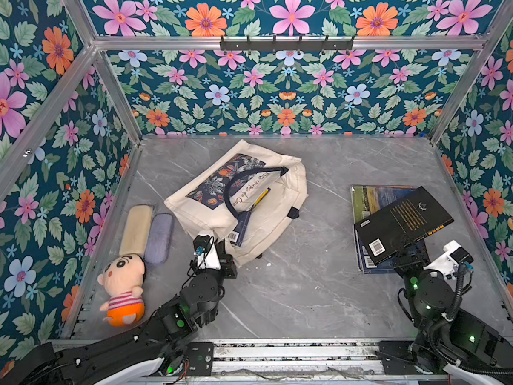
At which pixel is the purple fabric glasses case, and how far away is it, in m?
(161, 227), 0.947 m
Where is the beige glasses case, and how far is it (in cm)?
(134, 237), 91.3 cm
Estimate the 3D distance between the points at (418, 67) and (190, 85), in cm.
77.8
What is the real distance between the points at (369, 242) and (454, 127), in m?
0.65
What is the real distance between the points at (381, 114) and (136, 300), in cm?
101.6
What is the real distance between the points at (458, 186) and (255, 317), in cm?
85.2
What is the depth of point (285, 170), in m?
0.88
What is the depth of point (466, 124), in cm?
107.7
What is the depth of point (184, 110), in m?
1.16
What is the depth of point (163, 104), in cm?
114.4
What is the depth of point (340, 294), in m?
0.85
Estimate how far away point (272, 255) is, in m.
0.92
